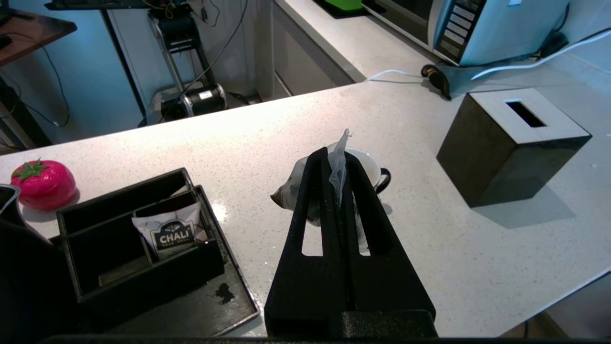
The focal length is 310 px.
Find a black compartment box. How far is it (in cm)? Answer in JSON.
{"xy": [102, 241], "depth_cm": 39.7}
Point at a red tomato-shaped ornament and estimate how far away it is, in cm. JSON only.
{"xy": [43, 178], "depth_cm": 45.6}
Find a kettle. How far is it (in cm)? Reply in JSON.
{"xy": [39, 314], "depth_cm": 32.8}
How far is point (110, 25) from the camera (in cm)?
139.2
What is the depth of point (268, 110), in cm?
68.5
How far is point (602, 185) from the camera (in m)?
0.576
